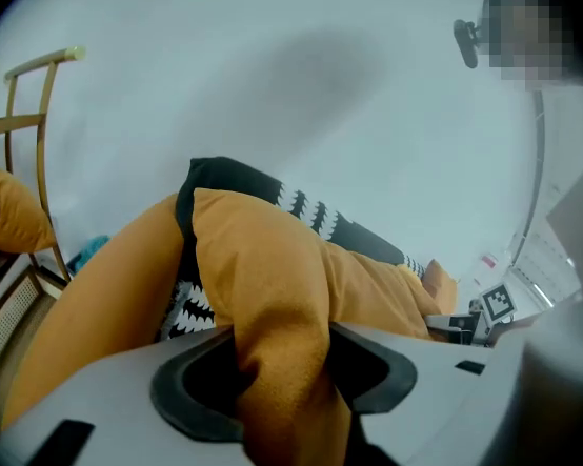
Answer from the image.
Estimate depth: the spot at (272, 191). [cm] 34.9 centimetres.
Distance, the spot at (274, 115) to the spot at (404, 137) in cm? 37.9 centimetres.
Estimate the distance from the camera to the spot at (414, 170). [cm] 44.7 centimetres.
Order the spot at (404, 137) and the spot at (422, 240) by distance to the camera: which is closest? The spot at (404, 137).
